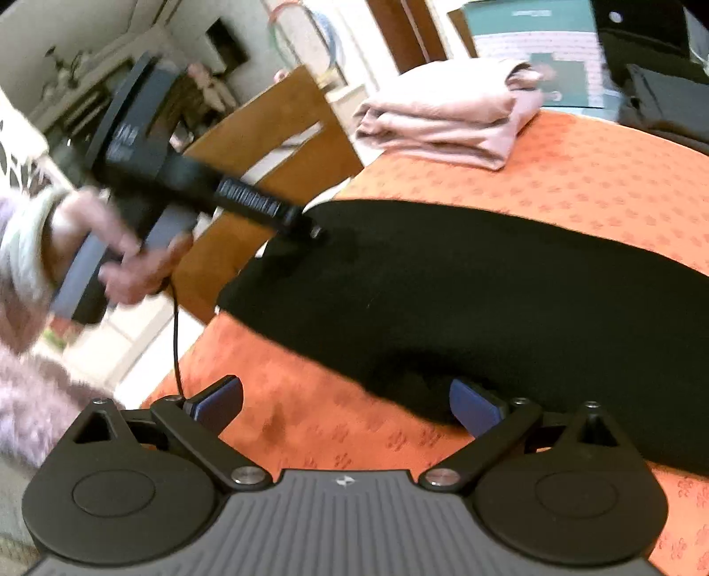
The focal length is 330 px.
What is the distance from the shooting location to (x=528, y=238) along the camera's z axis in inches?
7.89

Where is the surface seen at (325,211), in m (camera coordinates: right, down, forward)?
(-0.023, -0.091, 0.324)

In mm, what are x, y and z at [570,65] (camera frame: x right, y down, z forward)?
(266, -281, 246)

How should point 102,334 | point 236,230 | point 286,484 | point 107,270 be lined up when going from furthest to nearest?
1. point 102,334
2. point 236,230
3. point 107,270
4. point 286,484

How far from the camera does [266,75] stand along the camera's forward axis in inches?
115.62

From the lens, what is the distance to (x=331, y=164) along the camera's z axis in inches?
20.90

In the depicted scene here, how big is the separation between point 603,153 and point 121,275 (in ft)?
1.382

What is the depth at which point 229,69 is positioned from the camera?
3.130 metres

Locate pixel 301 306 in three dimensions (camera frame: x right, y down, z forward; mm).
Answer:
(-36, 4, 255)

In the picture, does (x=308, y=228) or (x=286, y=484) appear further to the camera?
(x=308, y=228)

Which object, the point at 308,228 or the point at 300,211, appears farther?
the point at 308,228

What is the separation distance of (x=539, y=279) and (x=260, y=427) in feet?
0.684

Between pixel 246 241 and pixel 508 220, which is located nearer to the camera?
pixel 508 220

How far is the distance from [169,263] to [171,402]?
0.144 meters

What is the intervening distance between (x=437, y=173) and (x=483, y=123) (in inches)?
2.79

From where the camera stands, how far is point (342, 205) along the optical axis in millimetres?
316

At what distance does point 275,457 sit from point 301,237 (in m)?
0.143

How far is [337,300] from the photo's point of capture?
240mm

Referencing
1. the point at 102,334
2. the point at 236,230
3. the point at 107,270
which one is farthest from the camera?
the point at 102,334

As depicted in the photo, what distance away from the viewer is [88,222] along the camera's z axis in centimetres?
15.9

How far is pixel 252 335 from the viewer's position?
270 millimetres

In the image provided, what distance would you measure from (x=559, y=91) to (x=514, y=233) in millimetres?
269

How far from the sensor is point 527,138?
0.920 ft
